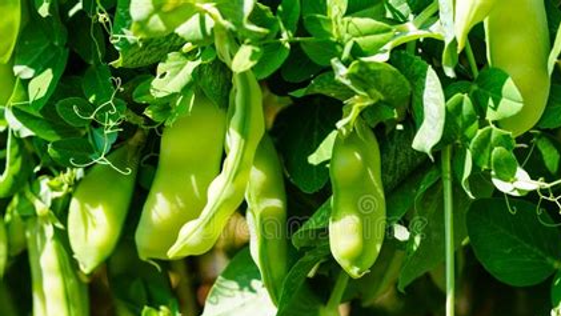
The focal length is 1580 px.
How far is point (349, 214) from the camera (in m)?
0.613
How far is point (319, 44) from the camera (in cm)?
60.6
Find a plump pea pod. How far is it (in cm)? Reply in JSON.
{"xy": [229, 172], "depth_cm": 60.5}
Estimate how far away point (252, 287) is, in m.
0.684
